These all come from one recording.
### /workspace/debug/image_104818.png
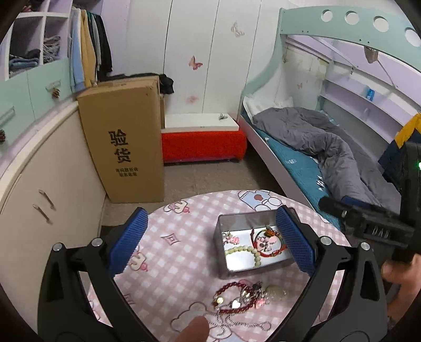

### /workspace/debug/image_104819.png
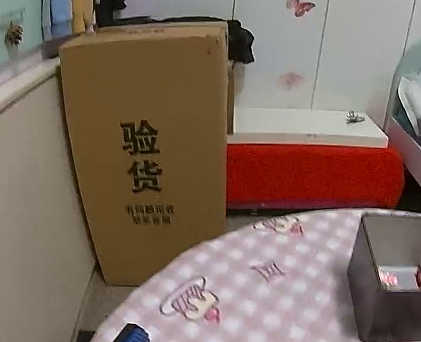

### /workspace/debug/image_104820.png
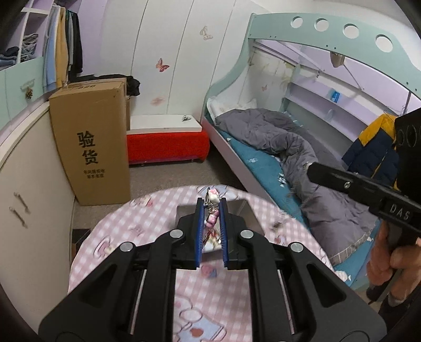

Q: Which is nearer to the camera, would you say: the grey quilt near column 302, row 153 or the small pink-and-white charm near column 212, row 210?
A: The small pink-and-white charm
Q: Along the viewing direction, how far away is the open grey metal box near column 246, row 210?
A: 320 millimeters
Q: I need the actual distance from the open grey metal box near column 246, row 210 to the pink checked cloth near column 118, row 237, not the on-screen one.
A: 262 millimeters
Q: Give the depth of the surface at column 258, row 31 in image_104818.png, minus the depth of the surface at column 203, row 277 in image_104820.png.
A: 876 millimeters
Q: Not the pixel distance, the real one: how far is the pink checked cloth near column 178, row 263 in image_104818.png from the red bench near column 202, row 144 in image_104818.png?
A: 1171 millimeters
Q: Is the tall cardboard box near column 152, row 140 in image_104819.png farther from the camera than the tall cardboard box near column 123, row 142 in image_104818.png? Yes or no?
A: Yes
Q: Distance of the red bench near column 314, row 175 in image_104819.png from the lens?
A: 1418 millimeters
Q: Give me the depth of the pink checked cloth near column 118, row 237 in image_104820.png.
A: 249 millimeters
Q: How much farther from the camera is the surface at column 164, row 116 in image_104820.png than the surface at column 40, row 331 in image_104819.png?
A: 677 millimeters
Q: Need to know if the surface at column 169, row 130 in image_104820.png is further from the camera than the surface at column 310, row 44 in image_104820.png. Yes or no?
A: Yes
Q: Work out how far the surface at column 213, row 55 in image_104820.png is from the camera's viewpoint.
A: 1323 millimeters
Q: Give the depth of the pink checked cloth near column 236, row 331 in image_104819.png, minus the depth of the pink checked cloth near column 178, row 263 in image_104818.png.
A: 51 millimeters
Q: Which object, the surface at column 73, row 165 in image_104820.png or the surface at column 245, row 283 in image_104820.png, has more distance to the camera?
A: The surface at column 73, row 165 in image_104820.png
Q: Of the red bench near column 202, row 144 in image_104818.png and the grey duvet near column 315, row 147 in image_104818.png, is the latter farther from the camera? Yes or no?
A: No
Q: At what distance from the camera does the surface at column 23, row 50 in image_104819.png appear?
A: 885 millimeters
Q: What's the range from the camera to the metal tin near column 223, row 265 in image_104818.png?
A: 191 millimeters
